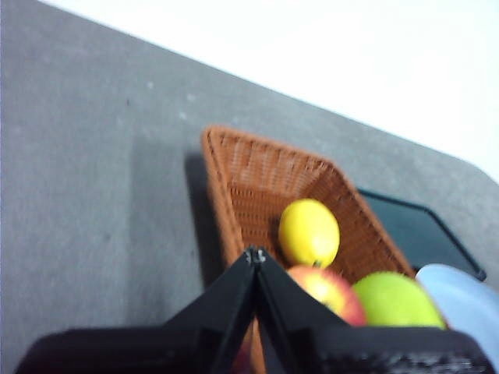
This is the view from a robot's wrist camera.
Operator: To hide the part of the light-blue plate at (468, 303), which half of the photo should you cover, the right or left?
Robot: right
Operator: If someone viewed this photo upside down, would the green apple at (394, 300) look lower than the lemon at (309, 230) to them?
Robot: no
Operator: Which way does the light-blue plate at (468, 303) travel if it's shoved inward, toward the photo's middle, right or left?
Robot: left
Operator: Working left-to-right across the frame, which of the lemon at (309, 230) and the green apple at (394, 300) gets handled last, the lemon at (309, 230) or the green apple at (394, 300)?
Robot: the green apple
